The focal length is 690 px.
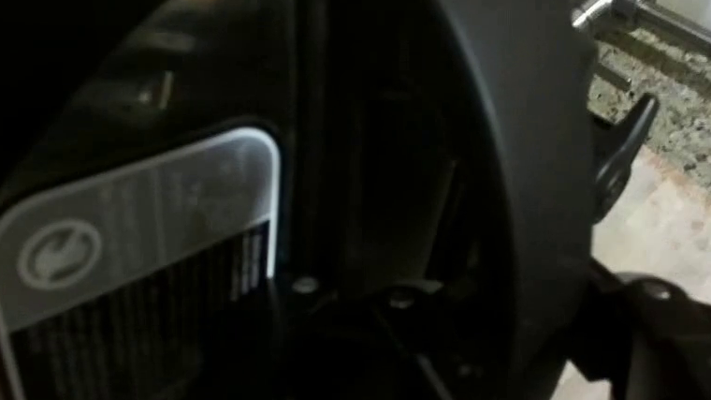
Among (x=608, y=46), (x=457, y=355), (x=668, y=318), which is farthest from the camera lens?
(x=608, y=46)

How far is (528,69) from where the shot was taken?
0.379 ft

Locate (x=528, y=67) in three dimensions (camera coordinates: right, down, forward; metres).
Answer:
(0.030, -0.023, 0.116)

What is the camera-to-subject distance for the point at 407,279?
14.8 cm

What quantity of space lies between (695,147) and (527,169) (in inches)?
22.86

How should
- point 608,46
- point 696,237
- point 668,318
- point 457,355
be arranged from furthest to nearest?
1. point 608,46
2. point 696,237
3. point 668,318
4. point 457,355

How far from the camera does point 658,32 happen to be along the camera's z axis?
25.87 inches

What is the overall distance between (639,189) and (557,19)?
0.48 meters

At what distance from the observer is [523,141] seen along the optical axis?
0.379ft

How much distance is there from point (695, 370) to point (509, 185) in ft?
0.13

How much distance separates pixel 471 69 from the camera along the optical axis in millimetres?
112

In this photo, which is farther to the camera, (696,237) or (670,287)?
(696,237)

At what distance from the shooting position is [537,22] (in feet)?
0.38

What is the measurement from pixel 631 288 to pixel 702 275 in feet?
1.45

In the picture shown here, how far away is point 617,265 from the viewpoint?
52.8cm

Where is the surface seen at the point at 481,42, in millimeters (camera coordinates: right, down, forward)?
(21, -26, 112)

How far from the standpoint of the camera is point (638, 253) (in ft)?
1.74

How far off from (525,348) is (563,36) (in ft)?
0.19

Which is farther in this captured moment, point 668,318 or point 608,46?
point 608,46

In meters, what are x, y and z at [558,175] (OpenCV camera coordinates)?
(0.036, -0.004, 0.120)

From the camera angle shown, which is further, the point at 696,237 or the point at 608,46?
the point at 608,46

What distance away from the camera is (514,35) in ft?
0.38
